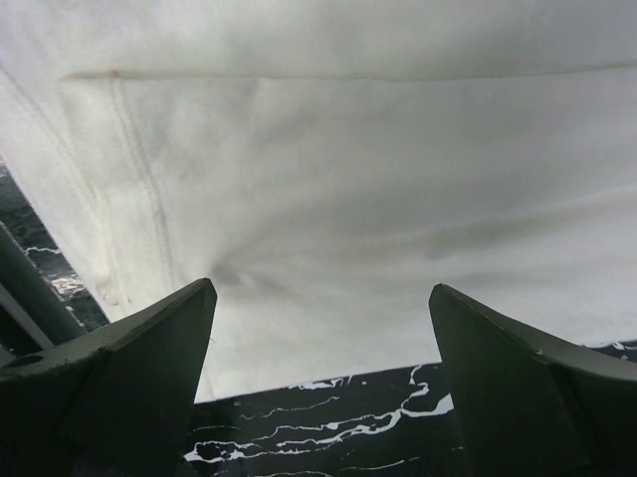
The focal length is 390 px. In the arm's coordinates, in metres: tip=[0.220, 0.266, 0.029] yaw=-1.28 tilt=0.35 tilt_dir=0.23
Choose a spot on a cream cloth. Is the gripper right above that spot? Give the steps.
Cream cloth: at (328, 179)
Going straight down, the gripper lands at: (317, 267)
Gap right in the picture ≈ 0.004 m
Gap up in the picture ≈ 0.039 m
Picture right, in the arm's axes = (cos(yaw), sin(yaw)) = (cos(-1.28), sin(-1.28)) = (0.287, -0.958)
Picture up, in the arm's axes = (-sin(yaw), cos(yaw)) = (0.958, 0.287)
Move = gap right × picture right + gap up × picture up = 0.004 × (0.287, -0.958) + 0.039 × (0.958, 0.287) = (0.039, 0.007) m
Goal = tip + move = (0.220, 0.266) + (0.039, 0.007) = (0.259, 0.273) m
Distance to move = √(0.039² + 0.007²) = 0.040 m
Lined up (within 0.02 m)? 0.040 ≥ 0.02, so no
